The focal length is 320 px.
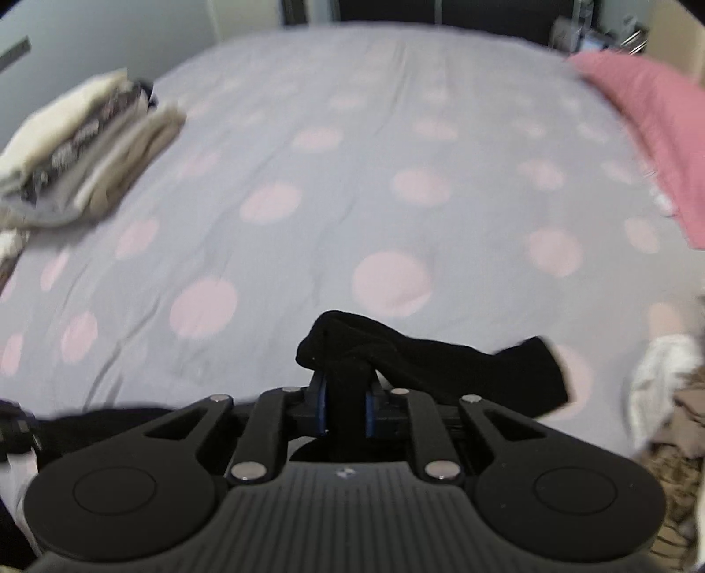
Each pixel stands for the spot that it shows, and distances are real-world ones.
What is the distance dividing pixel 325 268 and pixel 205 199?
209mm

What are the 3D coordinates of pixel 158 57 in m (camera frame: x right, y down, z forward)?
(-1.222, -1.570, 1.488)

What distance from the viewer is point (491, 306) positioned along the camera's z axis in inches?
10.99

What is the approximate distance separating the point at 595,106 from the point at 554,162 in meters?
0.434

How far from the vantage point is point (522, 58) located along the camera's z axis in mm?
724

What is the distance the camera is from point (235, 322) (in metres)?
0.292

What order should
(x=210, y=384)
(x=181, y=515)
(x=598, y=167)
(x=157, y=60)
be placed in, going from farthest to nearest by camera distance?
(x=157, y=60) → (x=598, y=167) → (x=210, y=384) → (x=181, y=515)

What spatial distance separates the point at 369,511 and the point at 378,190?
14.53 inches

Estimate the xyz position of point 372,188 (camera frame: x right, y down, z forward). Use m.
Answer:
(0.034, -0.128, 0.378)

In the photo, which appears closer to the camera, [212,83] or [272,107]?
[272,107]

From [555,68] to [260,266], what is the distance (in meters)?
1.080

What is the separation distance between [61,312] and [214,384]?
0.915ft

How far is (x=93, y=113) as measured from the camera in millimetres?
365

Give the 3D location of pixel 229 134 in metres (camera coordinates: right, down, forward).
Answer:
(-0.197, -0.279, 0.497)

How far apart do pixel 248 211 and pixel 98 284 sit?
22.1 centimetres

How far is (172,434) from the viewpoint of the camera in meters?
0.070

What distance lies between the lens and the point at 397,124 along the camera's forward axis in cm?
46.6

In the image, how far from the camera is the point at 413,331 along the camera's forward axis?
10.77 inches

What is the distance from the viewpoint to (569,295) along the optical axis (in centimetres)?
27.6

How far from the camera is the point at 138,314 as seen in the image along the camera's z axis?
306 millimetres

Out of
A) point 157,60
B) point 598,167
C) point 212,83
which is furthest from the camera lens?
point 157,60

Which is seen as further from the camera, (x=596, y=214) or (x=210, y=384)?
(x=596, y=214)

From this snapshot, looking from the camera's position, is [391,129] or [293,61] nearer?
[391,129]
